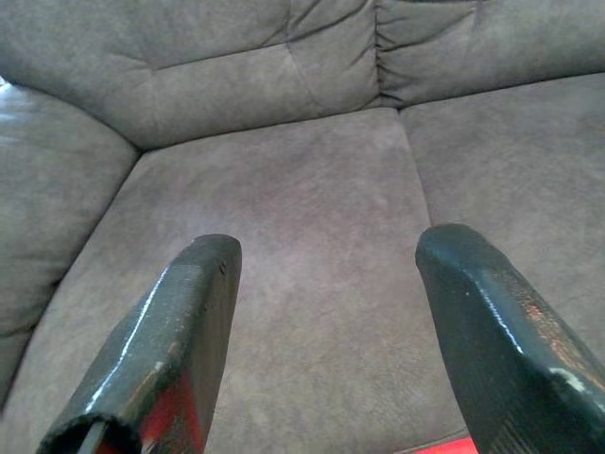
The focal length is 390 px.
**Question:** Could you tell me how far apart the point at (119, 178) and the point at (335, 427) really are?
[a] 0.991 meters [b] 0.520 meters [c] 1.888 meters
**Answer:** b

**Question:** Tell me the distance from the camera to the point at (335, 427).
[a] 0.506 meters [b] 0.330 meters [c] 1.186 meters [d] 0.774 meters
**Answer:** b

**Question:** Give an estimate of the distance between the point at (535, 301) and the point at (271, 152).
[a] 0.159 meters [b] 0.534 meters [c] 0.291 meters
**Answer:** b

**Question:** Which of the point at (535, 301) and the point at (271, 152) is the camera farther from?
[a] the point at (535, 301) [b] the point at (271, 152)
**Answer:** b

**Question:** Say the depth of the point at (590, 214).
[a] 0.376 meters [b] 0.713 meters
**Answer:** a

**Question:** Please tell me the depth of the point at (437, 233) as seen from the camera.
[a] 0.213 meters [b] 0.097 meters
**Answer:** b

**Question:** Estimate the real-world distance between the point at (590, 214) and the point at (437, 233).
[a] 0.251 meters [b] 0.847 meters [c] 0.377 meters [d] 0.565 meters
**Answer:** c

